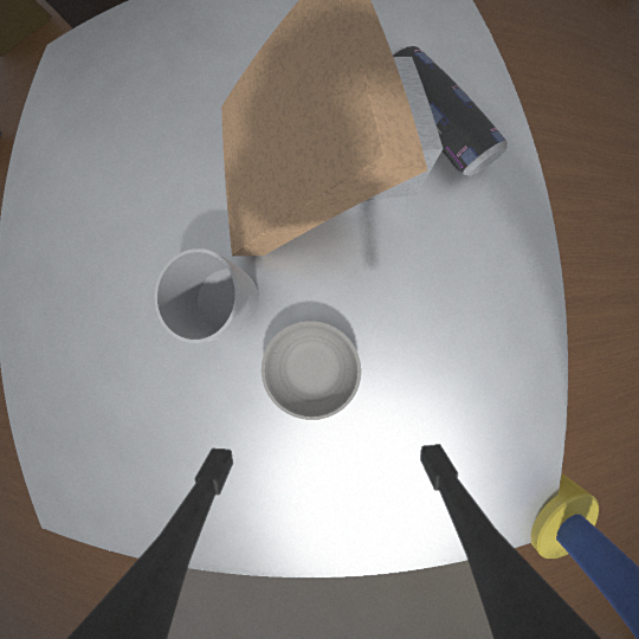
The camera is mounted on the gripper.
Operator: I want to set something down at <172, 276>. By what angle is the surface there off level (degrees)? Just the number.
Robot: 89
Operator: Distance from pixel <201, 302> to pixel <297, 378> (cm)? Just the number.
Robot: 11.1
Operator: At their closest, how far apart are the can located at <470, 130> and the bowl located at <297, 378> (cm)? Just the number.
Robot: 17.8
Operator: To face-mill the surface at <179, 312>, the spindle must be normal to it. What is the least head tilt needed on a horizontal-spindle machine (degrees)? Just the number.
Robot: 2
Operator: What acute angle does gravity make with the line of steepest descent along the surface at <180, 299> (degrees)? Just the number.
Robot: 3
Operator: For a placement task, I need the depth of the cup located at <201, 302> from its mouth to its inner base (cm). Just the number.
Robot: 6.7
